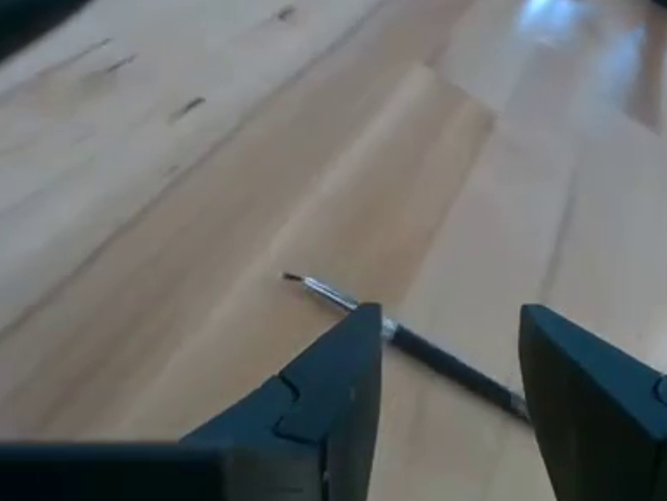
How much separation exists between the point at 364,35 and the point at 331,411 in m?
0.221

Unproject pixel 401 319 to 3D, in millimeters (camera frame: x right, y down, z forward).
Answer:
(21, 21, 172)

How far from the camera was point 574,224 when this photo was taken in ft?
0.747

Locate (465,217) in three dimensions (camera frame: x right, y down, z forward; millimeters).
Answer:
(50, -12, 208)

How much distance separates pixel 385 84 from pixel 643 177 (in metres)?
0.144

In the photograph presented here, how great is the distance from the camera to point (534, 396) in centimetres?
9.4

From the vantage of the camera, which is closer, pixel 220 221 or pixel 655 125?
pixel 220 221

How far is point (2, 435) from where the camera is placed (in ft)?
0.411

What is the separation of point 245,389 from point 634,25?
40.2 cm

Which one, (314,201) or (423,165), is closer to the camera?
(314,201)

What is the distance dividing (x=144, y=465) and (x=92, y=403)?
0.350 feet

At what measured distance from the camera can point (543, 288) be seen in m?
0.200

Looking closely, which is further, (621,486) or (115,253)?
(115,253)

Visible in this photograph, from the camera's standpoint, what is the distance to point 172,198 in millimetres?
171

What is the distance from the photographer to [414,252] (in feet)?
0.624

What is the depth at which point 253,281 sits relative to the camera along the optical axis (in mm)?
164

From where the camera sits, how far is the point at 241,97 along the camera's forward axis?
0.670 ft
